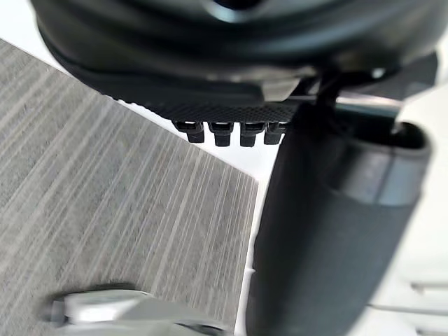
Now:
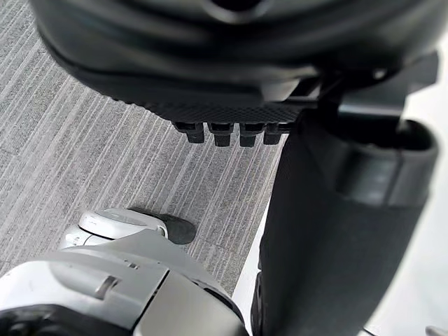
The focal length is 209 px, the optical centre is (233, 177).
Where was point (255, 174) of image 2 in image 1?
[236, 217]
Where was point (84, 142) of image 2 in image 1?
[79, 198]
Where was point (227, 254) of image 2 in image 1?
[224, 294]
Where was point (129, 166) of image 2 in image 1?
[128, 219]
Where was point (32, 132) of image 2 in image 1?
[17, 190]
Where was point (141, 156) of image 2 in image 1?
[139, 208]
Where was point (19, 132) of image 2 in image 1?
[1, 190]
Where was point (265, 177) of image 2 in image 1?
[244, 219]
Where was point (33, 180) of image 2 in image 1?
[18, 244]
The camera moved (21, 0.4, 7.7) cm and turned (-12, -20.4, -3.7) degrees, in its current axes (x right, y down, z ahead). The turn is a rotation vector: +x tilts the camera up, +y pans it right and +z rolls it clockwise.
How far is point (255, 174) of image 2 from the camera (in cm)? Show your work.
In image 1: (236, 217)
Lens distortion: small
Without the rotation = (236, 217) rotated by (12, 20.4, 3.7) degrees = (312, 176)
Shift in x = 312 - 255 = 57 px
Pixels from centre = 312 - 233 = 79 px
Depth = (focal length * move right - pixels from centre * move ahead) / shift = (209 * 21 - 79 * 7.7) / 57 = (4389 - 608.3) / 57 = 3780.7 / 57 = 66.3 cm
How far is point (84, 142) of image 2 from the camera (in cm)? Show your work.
In image 1: (79, 198)
Lens distortion: small
Without the rotation = (79, 198) rotated by (12, 20.4, 3.7) degrees = (173, 148)
Shift in x = 173 - 84 = 89 px
Pixels from centre = 173 - 233 = -60 px
Depth = (focal length * move right - pixels from centre * move ahead) / shift = (209 * 21 - (-60) * 7.7) / 89 = (4389 - (-462)) / 89 = 4851 / 89 = 54.5 cm
